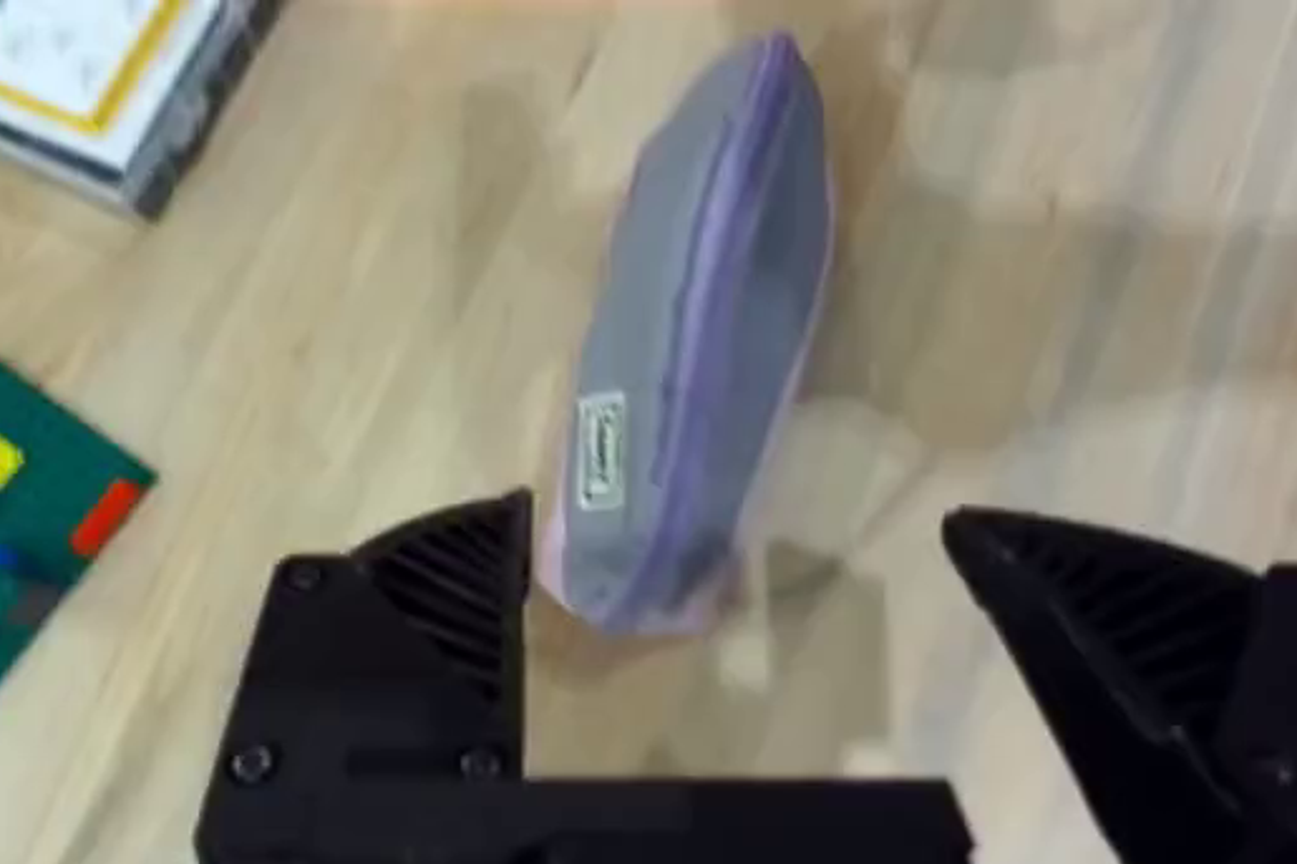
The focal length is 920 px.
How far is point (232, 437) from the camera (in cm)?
38.0
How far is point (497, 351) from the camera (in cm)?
38.5
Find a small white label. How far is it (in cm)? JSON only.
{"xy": [600, 454], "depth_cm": 31.6}
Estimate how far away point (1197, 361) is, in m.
0.382
